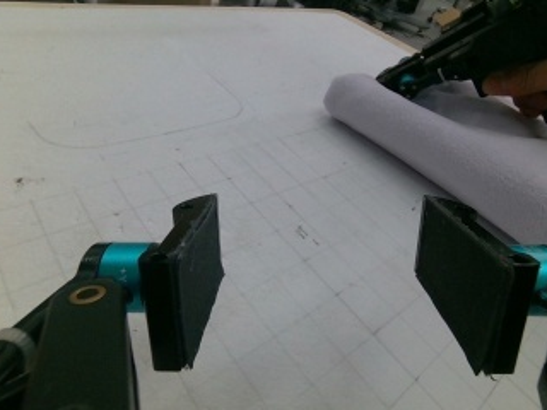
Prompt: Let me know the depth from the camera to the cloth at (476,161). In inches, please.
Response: 9.1 inches.

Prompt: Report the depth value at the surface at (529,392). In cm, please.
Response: Approximately 16.1 centimetres.

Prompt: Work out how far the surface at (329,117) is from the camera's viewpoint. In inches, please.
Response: Its depth is about 12.4 inches.

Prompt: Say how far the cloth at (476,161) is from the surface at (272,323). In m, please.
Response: I'd say 0.167 metres.

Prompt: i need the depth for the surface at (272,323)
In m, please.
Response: Around 0.160 metres.

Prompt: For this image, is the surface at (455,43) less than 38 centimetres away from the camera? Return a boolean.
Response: True

